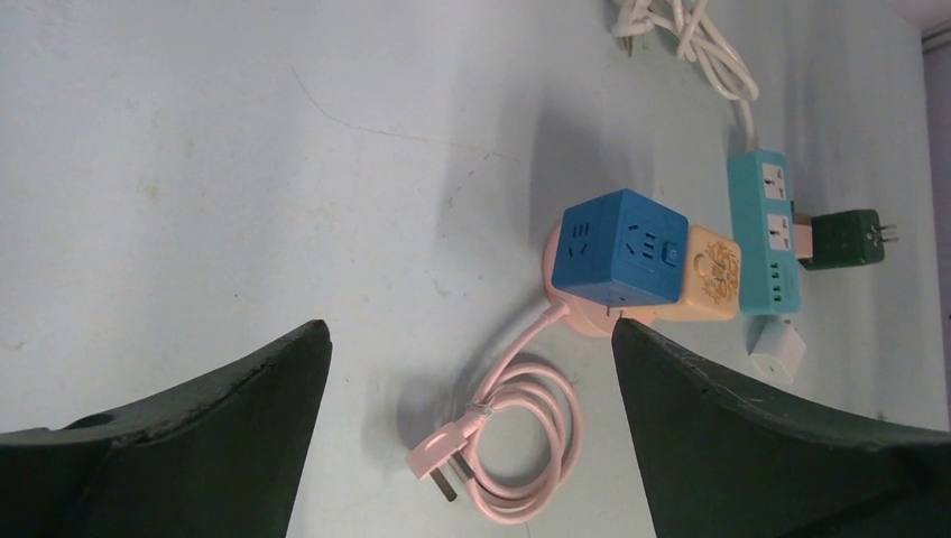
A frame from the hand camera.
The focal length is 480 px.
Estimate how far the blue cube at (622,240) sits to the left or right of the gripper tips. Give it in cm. right 8.8 cm
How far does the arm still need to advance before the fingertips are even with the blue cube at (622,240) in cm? 11.3 cm
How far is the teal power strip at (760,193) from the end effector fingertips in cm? 41.6 cm
